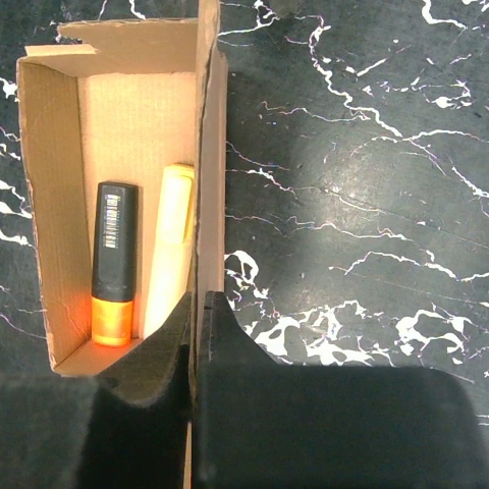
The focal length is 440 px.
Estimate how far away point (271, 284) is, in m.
0.283
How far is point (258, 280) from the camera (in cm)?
28.4
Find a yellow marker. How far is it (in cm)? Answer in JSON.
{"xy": [175, 214], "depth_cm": 25.9}
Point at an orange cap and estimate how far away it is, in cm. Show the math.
Pixel: (112, 313)
Edges: (110, 346), (112, 302)
Size in pixels = √((112 − 110)² + (346 − 302)²) = 44 px
Real size ≈ 3.0 cm
Distance from the camera = focal length × real size ÷ size in pixels = 440 × 3.0 ÷ 44 = 30.0 cm
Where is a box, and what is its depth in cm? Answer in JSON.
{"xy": [121, 94], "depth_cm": 26.2}
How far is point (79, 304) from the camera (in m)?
0.282
